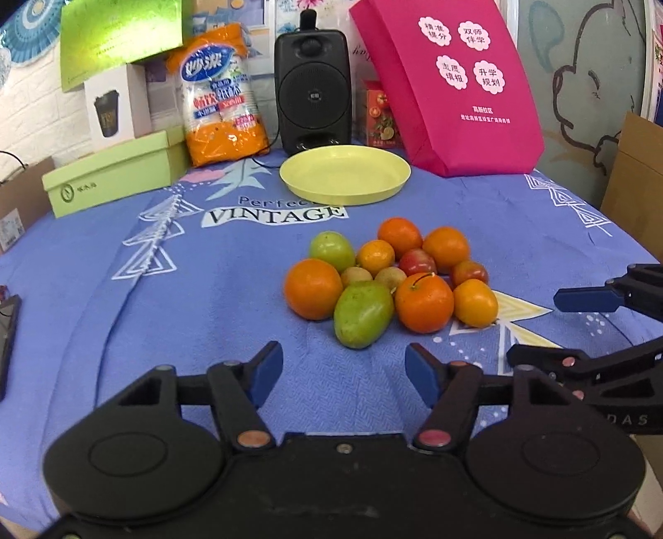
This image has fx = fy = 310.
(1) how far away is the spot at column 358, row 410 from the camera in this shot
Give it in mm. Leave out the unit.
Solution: 160
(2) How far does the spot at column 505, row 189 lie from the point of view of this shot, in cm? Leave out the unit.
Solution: 41.9
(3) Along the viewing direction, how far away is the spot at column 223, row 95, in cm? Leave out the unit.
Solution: 44.8
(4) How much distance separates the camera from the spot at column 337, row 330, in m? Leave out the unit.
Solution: 0.190
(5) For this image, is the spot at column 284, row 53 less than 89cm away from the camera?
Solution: yes
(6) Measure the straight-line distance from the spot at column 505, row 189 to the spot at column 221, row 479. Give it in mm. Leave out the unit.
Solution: 494
